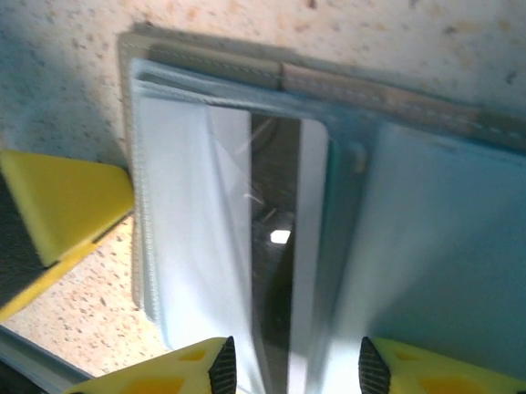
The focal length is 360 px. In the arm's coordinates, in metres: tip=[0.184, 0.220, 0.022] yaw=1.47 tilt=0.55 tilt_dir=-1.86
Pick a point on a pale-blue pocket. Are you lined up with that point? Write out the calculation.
Pale-blue pocket: pixel (191, 228)
Spot straight below the gripper: (310, 341)
Gap right in the image ≈ -0.040 m
Gap up in the image ≈ 0.026 m
Image right, in the arm's axes = (cos(yaw), sin(yaw)) = (cos(1.47), sin(1.47)) = (0.101, 0.995)
Image up, in the arm's axes = (-sin(yaw), cos(yaw)) = (-0.995, 0.101)
Move = gap right × image right + gap up × image up = -0.040 × (0.101, 0.995) + 0.026 × (-0.995, 0.101) = (-0.030, -0.037) m
Target = tip + move = (0.184, 0.220) + (-0.030, -0.037) = (0.154, 0.183) m
Length of the move = √((-0.030)² + (-0.037)²) = 0.048 m
Lined up (within 0.02 m)? 0.048 ≥ 0.02, so no
